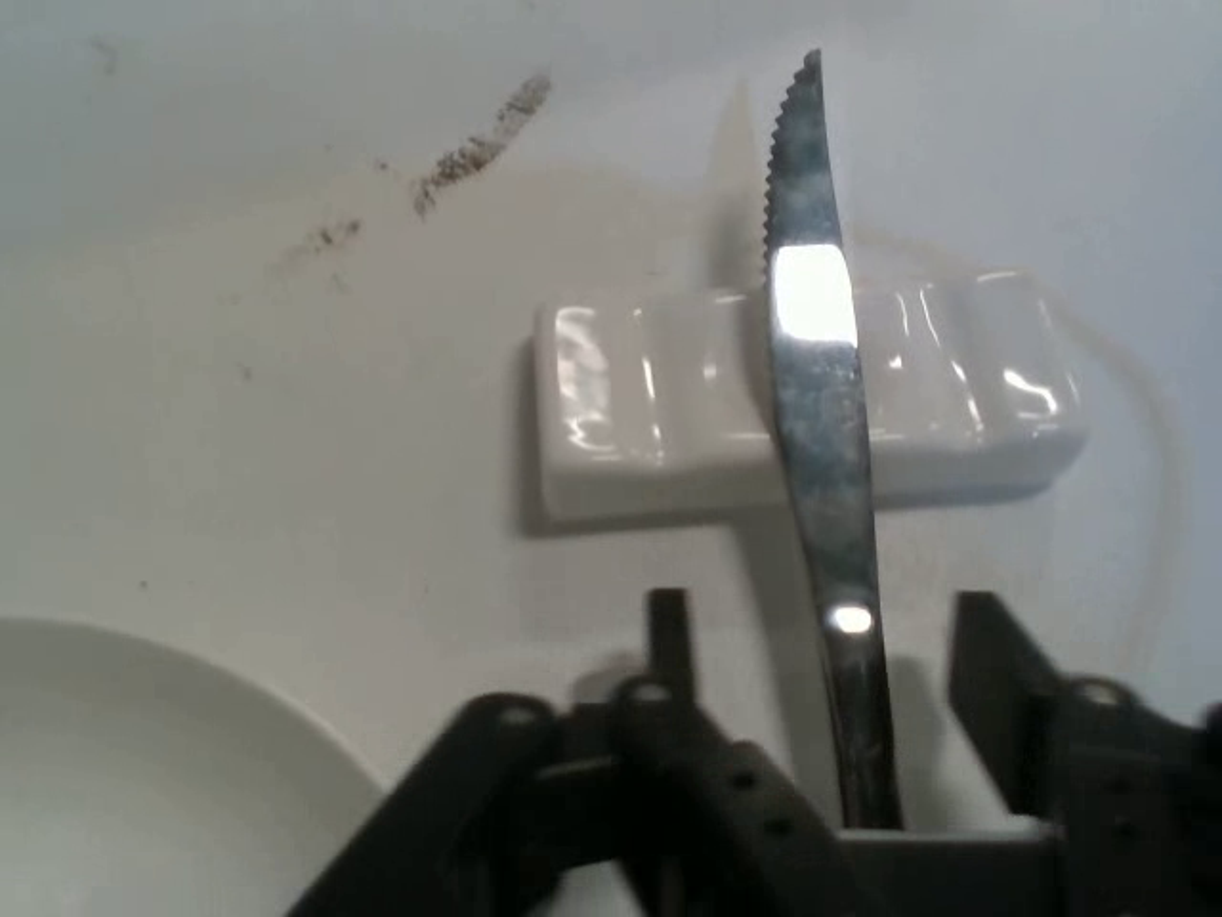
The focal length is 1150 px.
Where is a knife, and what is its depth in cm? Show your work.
Pixel: (812, 335)
Edges: (780, 447), (868, 438)
Size in the image = √((868 − 780)² + (447 − 438)²) = 88 px
Real size ≈ 1.6 cm
Depth = focal length × real size / size in the image = 1150 × 1.6 / 88 = 20.9 cm
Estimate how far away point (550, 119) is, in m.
0.266
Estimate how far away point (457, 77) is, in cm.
27.0
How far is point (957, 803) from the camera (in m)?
0.212
